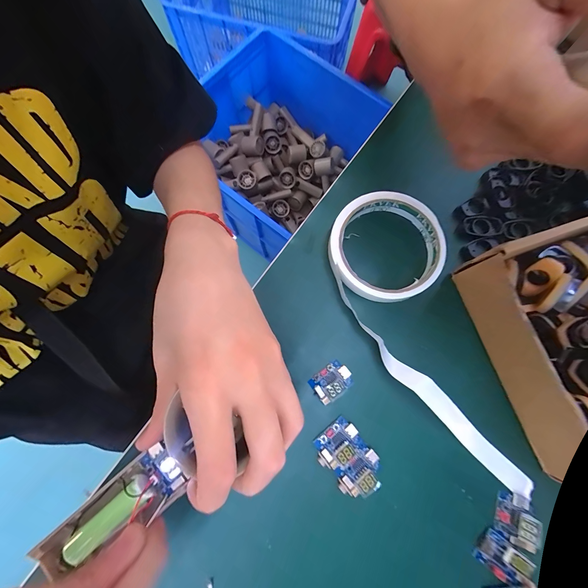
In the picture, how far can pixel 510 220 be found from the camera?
9.05 inches

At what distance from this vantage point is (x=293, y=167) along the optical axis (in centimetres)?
90.7

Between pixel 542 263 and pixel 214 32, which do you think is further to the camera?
pixel 214 32

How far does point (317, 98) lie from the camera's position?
2.692 feet

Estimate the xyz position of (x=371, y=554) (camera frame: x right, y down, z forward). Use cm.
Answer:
(5.2, 17.6, 18.0)

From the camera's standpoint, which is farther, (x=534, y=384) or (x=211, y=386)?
(x=534, y=384)

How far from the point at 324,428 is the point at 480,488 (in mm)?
117

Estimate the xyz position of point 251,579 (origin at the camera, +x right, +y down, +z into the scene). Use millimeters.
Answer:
(-28, 188, 176)

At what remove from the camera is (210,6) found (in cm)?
96.4

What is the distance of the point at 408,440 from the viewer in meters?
0.192

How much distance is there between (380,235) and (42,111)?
0.273m

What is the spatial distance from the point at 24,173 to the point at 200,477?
22.8 centimetres

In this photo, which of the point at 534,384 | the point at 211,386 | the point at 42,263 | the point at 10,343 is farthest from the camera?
the point at 10,343

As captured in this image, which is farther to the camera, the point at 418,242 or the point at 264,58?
the point at 264,58

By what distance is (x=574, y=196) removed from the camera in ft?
0.760

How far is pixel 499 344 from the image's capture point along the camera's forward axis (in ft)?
0.622

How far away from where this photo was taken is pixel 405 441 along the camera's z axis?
19.2 cm

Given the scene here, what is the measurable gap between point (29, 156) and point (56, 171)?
1.6 centimetres

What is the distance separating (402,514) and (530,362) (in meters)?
0.134

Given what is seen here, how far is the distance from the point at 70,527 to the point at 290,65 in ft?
3.422

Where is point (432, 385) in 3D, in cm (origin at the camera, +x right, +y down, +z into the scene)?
(9.8, 6.5, 18.8)

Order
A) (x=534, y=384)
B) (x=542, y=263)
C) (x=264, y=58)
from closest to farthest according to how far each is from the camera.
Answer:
1. (x=534, y=384)
2. (x=542, y=263)
3. (x=264, y=58)

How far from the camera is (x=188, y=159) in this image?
0.860ft
